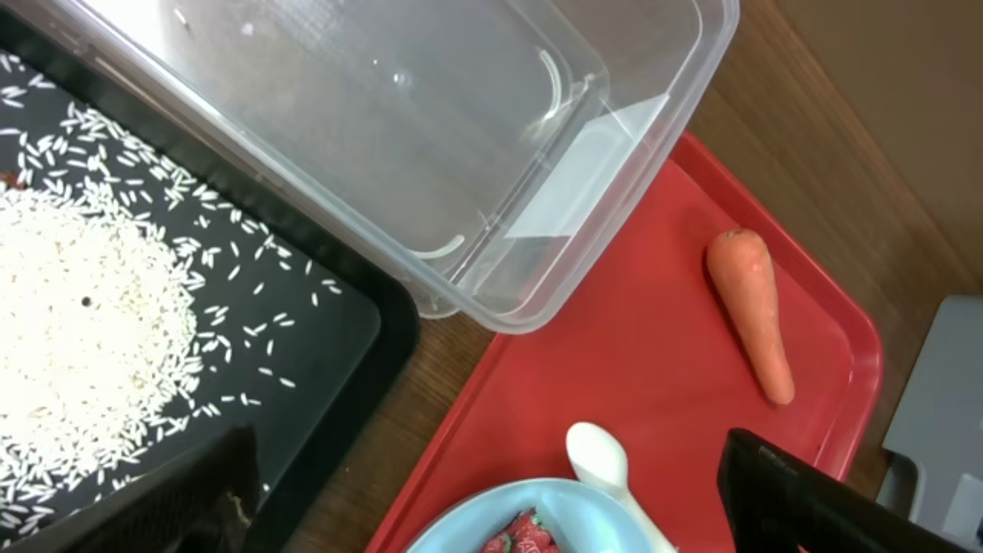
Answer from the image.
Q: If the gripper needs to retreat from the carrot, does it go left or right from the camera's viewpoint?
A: left
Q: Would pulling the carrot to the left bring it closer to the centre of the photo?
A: yes
